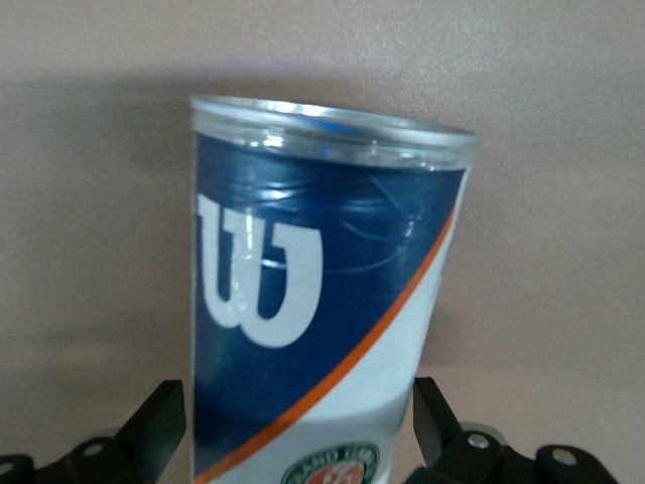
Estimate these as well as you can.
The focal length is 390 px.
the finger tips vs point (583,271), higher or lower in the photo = lower
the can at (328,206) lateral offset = right: 11 millimetres
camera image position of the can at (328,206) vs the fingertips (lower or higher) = higher
